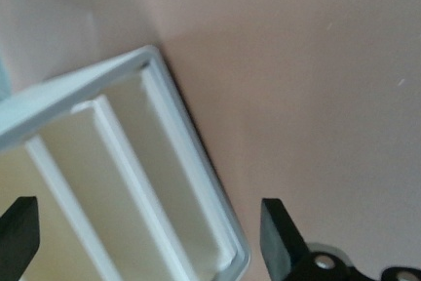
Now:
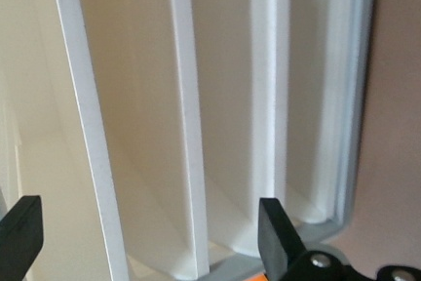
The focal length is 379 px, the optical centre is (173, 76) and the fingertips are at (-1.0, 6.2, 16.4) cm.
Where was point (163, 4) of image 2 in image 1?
[35, 173]
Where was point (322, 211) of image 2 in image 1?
[227, 254]
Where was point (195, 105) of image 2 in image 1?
[88, 230]
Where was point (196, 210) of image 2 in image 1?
out of view
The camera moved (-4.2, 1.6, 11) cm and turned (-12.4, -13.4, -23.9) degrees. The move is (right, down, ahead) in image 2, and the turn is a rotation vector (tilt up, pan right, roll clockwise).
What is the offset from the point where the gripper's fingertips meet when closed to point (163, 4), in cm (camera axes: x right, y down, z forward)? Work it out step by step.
Same point in image 1: (35, 173)
Lens distortion: small
Corrected for the turn = (35, 173) rotated by (12.4, 13.4, 23.9) degrees = (120, 46)
Shift in x = 120 - 163 = -43 px
Pixels from centre = 120 - 173 = -53 px
Depth = (focal length · move right - pixels from centre · move ahead) / shift = (379 · (-4.2) - (-53) · 11) / (-43) = (-1591.8 - (-583)) / (-43) = -1008.8 / (-43) = 23.5 cm
Right of the camera = (x - centre x) · depth / focal length = (163 - 173) · 23.5 / 379 = -0.6 cm
Down from the camera = (y - centre y) · depth / focal length = (4 - 76) · 23.5 / 379 = -4.5 cm
Offset = (right, down, depth) - fingertips = (-0.6, -4.5, 23.5) - (-1.0, 6.2, 16.4) = (0.4, -10.7, 7.1) cm
Between the fingers? no
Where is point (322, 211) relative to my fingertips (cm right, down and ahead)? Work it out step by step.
Same point in image 1: (227, 254)
Lens distortion: small
Corrected for the turn = (227, 254) rotated by (12.4, 13.4, 23.9) degrees = (252, 192)
Shift in x = 252 - 322 = -70 px
Pixels from centre = 252 - 173 = 79 px
Depth = (focal length · move right - pixels from centre · move ahead) / shift = (379 · (-4.2) - 79 · 11) / (-70) = (-1591.8 - 869) / (-70) = -2460.8 / (-70) = 35.2 cm
Right of the camera = (x - centre x) · depth / focal length = (322 - 173) · 35.2 / 379 = 13.8 cm
Down from the camera = (y - centre y) · depth / focal length = (211 - 76) · 35.2 / 379 = 12.5 cm
Offset = (right, down, depth) - fingertips = (13.8, 12.5, 35.2) - (-1.0, 6.2, 16.4) = (14.8, 6.3, 18.8) cm
Between the fingers? no
